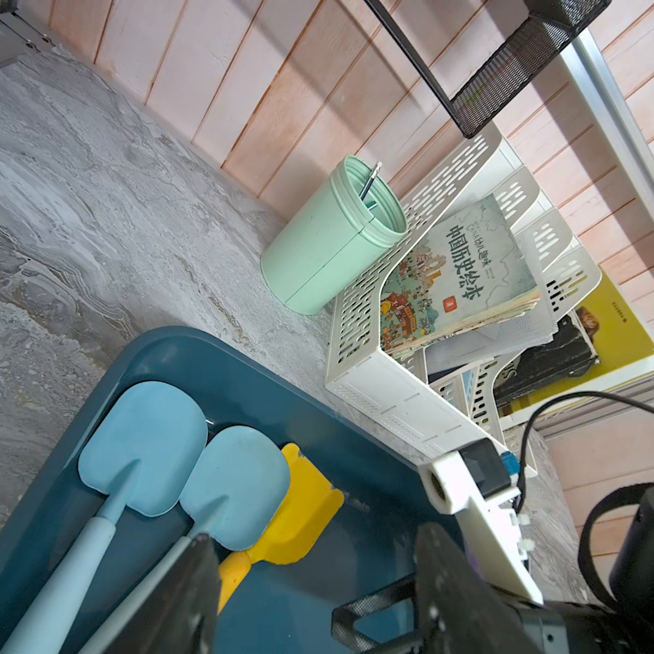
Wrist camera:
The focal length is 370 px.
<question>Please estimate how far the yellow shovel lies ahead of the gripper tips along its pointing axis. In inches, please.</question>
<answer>I'd say 6.2 in.</answer>
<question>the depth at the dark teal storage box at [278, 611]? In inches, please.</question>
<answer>10.8 in from the camera.</answer>
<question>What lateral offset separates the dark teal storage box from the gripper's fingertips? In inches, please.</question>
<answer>Just about 1.2 in to the left.</answer>
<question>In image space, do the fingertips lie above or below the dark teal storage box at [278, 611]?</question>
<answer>In the shot, the fingertips are above the dark teal storage box at [278, 611].</answer>
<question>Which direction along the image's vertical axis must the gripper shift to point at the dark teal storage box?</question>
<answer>Down, in its own frame.</answer>
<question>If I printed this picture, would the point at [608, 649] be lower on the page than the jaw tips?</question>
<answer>Yes.</answer>
